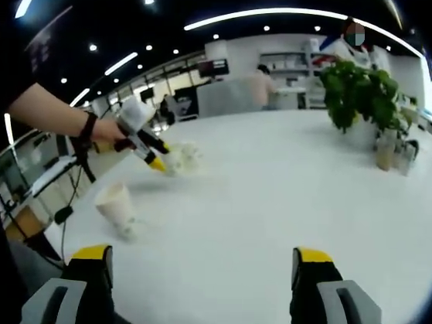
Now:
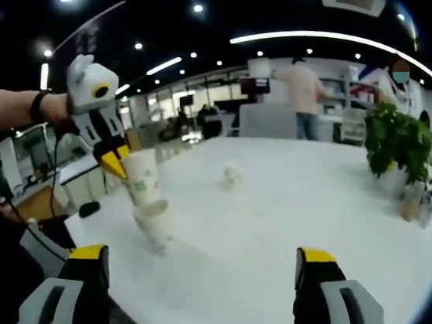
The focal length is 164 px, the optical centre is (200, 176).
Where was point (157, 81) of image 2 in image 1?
[116, 80]
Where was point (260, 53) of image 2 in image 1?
[215, 36]
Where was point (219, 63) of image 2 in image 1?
[175, 51]
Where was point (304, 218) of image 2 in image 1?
[269, 180]
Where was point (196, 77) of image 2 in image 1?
[155, 69]
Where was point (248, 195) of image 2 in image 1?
[209, 168]
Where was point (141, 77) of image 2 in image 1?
[99, 79]
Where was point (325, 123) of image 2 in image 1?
[289, 95]
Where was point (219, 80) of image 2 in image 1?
[177, 69]
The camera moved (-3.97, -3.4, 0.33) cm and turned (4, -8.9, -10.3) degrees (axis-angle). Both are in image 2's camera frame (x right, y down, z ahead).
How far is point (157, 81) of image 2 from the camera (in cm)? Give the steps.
In image 1: (116, 80)
Lens distortion: too large to triangulate
Depth ≈ 540.8 cm
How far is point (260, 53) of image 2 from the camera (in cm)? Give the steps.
In image 1: (215, 36)
Lens distortion: too large to triangulate
Depth ≈ 362.5 cm
